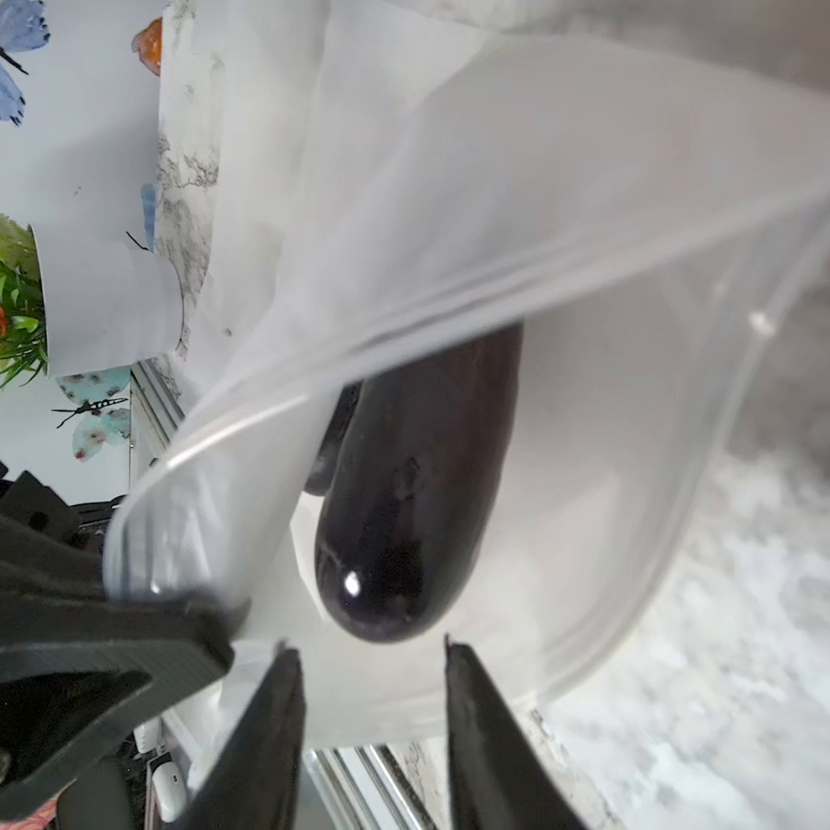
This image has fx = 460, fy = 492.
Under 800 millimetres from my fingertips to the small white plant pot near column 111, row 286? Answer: yep
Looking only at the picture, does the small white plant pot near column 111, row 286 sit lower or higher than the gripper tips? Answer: higher
